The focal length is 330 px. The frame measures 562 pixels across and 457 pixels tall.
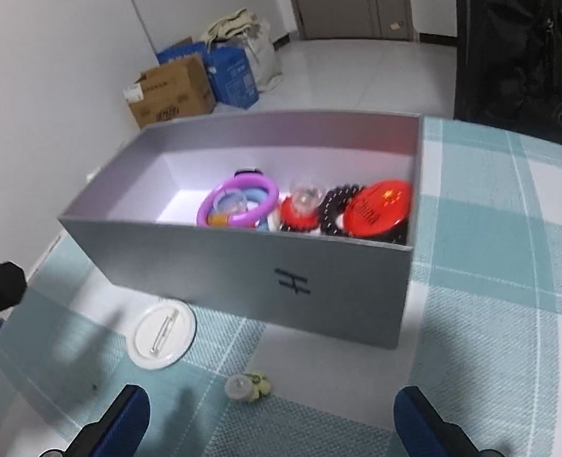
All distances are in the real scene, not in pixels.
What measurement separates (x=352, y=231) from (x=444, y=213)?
68 millimetres

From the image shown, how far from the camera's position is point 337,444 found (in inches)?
4.16

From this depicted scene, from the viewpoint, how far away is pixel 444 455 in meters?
0.059

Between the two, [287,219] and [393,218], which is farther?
[287,219]

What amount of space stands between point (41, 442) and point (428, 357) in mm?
214

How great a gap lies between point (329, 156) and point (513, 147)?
17.3cm

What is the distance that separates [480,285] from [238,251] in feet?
0.397

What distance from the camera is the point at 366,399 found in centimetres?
11.7

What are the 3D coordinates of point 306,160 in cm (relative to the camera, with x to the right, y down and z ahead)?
(1.5, -4.1, 19.7)

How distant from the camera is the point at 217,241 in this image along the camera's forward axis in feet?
0.389

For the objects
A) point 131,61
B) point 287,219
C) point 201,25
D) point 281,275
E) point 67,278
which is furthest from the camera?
point 201,25

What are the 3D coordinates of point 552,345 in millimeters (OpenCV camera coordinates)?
(131, 46, 109)

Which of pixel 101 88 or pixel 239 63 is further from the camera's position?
pixel 239 63

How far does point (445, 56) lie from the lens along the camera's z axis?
1701 millimetres

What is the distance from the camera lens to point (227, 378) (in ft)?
0.448

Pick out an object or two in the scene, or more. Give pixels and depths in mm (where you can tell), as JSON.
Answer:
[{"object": "small pale trinket", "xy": [247, 386], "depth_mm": 122}, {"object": "white pin badge", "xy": [162, 335], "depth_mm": 158}, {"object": "table", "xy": [506, 300], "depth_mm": 133}, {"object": "grey open box", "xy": [255, 268], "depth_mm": 123}, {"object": "purple ring", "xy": [239, 202]}]

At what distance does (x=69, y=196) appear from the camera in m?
0.959

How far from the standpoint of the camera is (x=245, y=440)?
114mm
